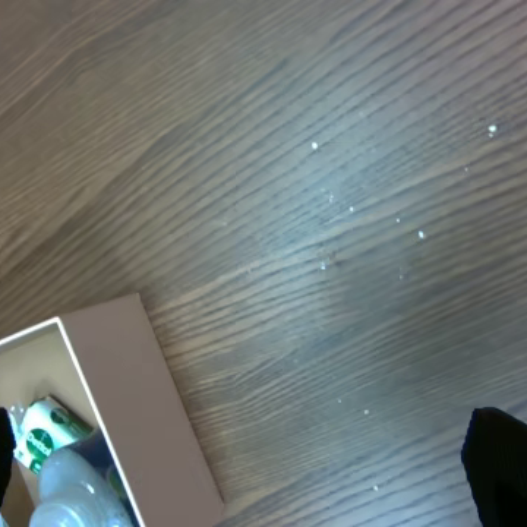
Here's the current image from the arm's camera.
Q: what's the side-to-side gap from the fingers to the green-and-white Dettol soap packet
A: 152 millimeters to the left
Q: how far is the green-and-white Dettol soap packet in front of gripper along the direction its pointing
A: Roughly 225 millimeters
